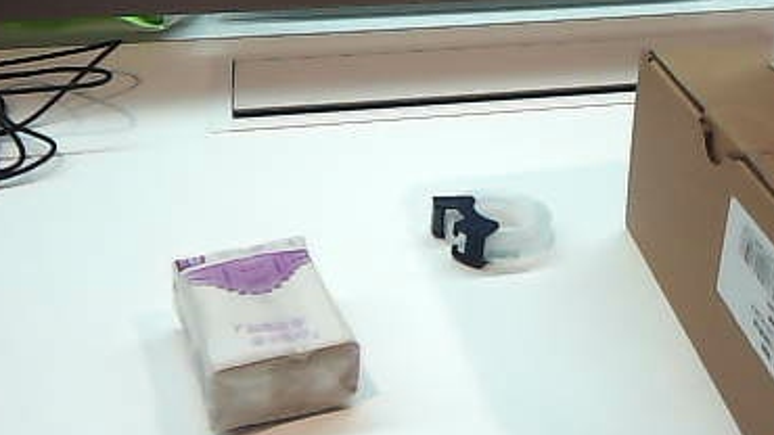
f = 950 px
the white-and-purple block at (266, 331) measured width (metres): 0.052
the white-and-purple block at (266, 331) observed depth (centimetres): 32.6
